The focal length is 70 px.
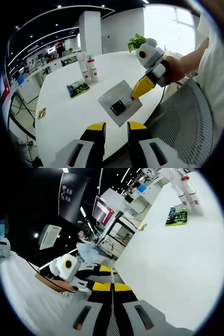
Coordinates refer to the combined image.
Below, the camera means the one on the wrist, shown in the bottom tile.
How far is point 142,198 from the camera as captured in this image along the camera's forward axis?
2788 millimetres

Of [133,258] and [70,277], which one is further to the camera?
[133,258]

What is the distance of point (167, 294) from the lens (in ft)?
0.38

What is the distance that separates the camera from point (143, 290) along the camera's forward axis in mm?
188

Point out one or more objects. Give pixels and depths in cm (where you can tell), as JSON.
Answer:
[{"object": "bottles", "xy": [182, 198]}, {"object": "sachet", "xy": [176, 217]}, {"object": "tabletop", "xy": [168, 273], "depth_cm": 15.3}]

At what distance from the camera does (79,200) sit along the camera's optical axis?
0.52 metres

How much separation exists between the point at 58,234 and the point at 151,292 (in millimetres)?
3307

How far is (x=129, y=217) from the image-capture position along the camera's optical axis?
6.221ft

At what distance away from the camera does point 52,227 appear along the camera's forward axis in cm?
175.2

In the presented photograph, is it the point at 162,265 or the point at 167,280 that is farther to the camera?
the point at 162,265

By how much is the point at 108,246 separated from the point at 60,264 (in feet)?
5.67

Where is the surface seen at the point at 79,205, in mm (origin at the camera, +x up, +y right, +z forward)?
(442, -325, 569)

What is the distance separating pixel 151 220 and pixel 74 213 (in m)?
0.76

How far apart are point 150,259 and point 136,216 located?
4057 millimetres

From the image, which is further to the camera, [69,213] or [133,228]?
[133,228]

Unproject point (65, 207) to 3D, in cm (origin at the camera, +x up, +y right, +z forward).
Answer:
(49.0, -54.1, 61.1)

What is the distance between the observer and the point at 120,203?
378.8cm

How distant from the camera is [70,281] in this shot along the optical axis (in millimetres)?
161
